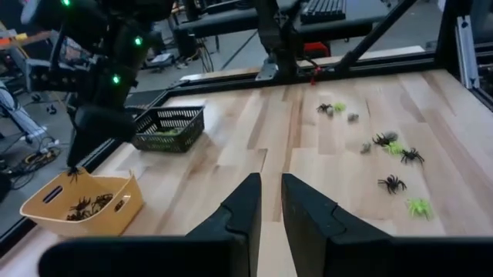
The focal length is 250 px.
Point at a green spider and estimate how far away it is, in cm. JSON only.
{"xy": [420, 207], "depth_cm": 28.5}
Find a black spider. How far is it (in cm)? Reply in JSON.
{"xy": [393, 181], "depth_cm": 32.8}
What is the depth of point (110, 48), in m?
0.31
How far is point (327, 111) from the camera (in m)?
0.50
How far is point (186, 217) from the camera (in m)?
0.35
